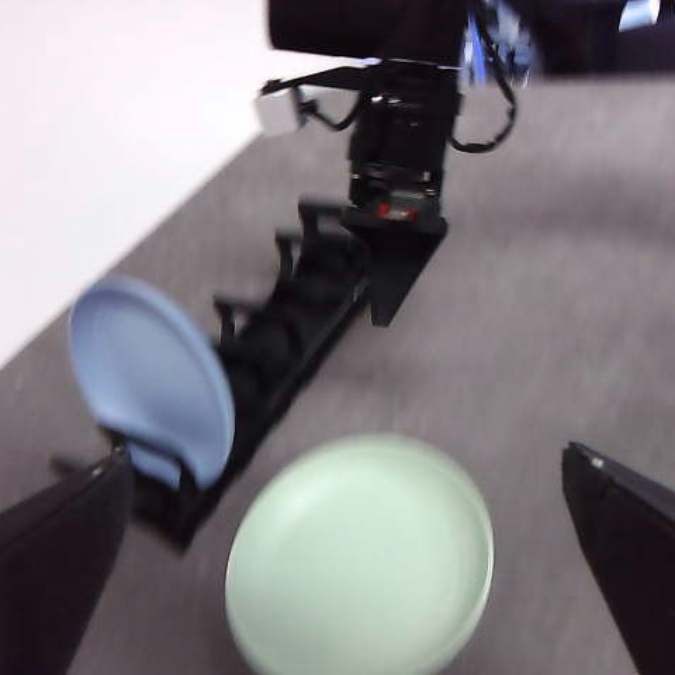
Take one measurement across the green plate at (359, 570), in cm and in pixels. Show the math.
Physical size ≈ 20.0 cm
Edges: (231, 555), (492, 555)
Apparent size = 492 − 231 = 261 px
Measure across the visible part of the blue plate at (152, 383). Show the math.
Physical size ≈ 19.4 cm
Edges: (82, 297), (224, 465)
Apparent size = √((224 − 82)² + (465 − 297)²) = 220 px
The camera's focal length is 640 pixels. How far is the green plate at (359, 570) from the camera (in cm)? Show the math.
Depth = focal length × physical size ÷ apparent size = 640 × 20.0 ÷ 261 = 49.0 cm
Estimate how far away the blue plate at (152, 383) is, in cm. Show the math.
Depth = focal length × physical size ÷ apparent size = 640 × 19.4 ÷ 220 = 56.4 cm
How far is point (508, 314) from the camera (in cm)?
62.8
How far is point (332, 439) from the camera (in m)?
0.581
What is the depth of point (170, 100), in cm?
95.3
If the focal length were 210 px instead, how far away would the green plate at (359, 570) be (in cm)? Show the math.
Depth = focal length × physical size ÷ apparent size = 210 × 20.0 ÷ 261 = 16.1 cm
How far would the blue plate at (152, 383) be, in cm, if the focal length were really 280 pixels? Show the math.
Depth = focal length × physical size ÷ apparent size = 280 × 19.4 ÷ 220 = 24.7 cm
